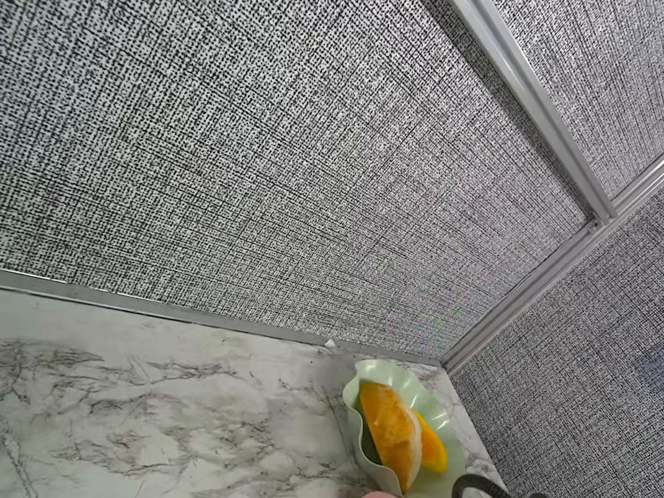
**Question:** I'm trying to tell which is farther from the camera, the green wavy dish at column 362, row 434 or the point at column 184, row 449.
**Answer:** The more distant is the green wavy dish at column 362, row 434.

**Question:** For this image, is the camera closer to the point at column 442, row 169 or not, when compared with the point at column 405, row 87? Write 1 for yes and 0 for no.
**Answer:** 0

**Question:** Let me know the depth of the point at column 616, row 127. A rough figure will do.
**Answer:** 62 centimetres from the camera.

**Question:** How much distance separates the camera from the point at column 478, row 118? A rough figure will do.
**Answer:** About 54 centimetres.

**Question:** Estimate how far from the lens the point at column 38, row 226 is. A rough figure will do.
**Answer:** About 47 centimetres from the camera.

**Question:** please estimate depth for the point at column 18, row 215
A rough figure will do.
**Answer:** Somewhere near 46 centimetres.

